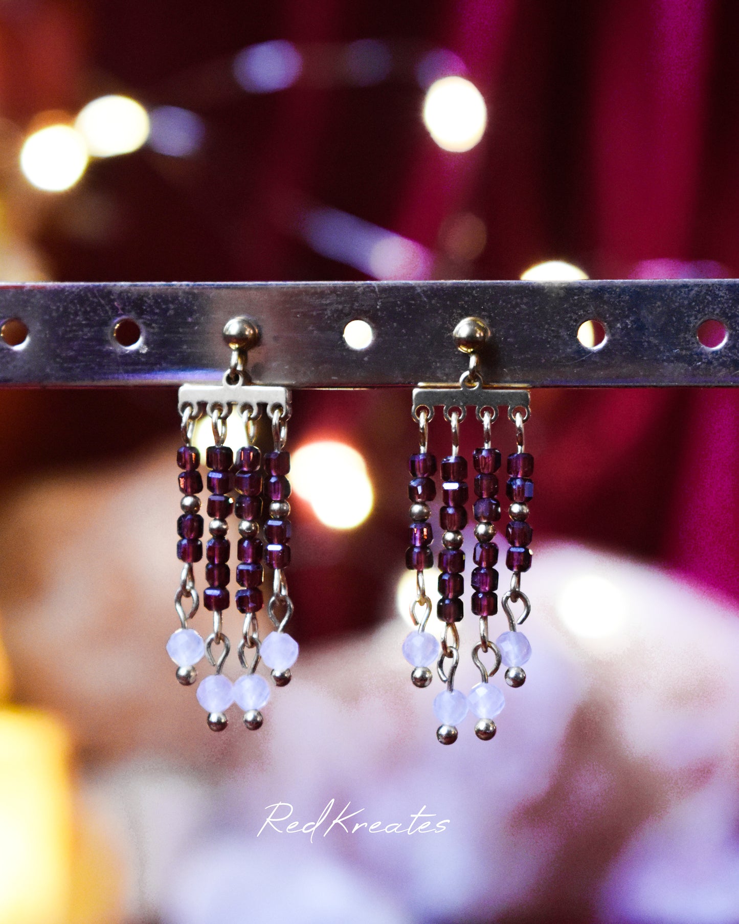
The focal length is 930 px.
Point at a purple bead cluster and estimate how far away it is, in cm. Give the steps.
Pixel: (485, 532)
Endpoints: (483, 615), (487, 447)
Span in pixels = sqrt((487 - 483)**2 + (615 - 447)**2) = 168 px
True span ~ 1.8 cm
Distance = focal length * true span / span in pixels = 930 * 1.8 / 168 = 10.0 cm
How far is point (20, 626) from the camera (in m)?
0.146
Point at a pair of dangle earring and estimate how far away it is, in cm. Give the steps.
Pixel: (454, 540)
Endpoints: (451, 743), (473, 318)
Span in pixels = sqrt((473 - 451)**2 + (743 - 318)**2) = 426 px
True span ~ 4.5 cm
Distance = focal length * true span / span in pixels = 930 * 4.5 / 426 = 9.8 cm
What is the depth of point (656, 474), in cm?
14.0
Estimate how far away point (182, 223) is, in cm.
14.4
